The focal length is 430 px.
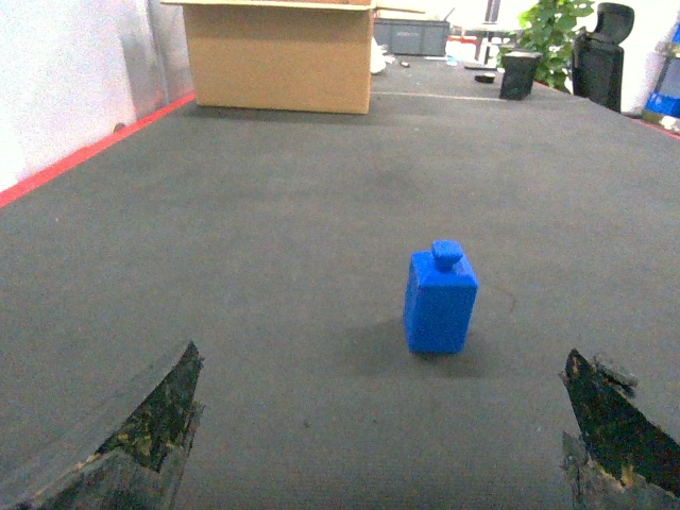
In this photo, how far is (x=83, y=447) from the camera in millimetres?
66

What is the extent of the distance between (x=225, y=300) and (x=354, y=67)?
0.858m

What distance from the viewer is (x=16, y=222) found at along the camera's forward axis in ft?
1.760

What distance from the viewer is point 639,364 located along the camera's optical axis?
35.6 centimetres

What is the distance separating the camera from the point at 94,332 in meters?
0.367

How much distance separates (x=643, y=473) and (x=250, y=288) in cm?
38.4

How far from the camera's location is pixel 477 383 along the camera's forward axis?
33.3 cm

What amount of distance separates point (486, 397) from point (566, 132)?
96.8 centimetres

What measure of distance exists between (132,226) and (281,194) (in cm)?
20.8

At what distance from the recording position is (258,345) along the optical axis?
35.9cm

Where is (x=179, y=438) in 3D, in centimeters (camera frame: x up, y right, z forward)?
(-3.6, -3.5, 8.8)

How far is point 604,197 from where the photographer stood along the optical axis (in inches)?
27.23

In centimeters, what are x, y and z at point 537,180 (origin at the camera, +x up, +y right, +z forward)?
(15.0, 32.8, 75.3)

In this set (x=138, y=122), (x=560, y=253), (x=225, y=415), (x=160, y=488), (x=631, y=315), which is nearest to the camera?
(x=160, y=488)

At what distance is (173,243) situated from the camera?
0.501 meters

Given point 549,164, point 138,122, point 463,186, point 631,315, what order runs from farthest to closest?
point 138,122 > point 549,164 > point 463,186 > point 631,315

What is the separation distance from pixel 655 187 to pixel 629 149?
0.266 m

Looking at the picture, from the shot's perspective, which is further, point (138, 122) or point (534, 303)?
point (138, 122)

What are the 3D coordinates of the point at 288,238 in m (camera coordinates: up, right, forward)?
(0.033, -0.075, 0.521)

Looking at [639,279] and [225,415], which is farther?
[639,279]

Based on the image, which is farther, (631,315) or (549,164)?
(549,164)

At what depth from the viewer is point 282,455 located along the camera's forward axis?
0.279 metres

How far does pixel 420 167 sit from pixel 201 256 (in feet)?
1.494
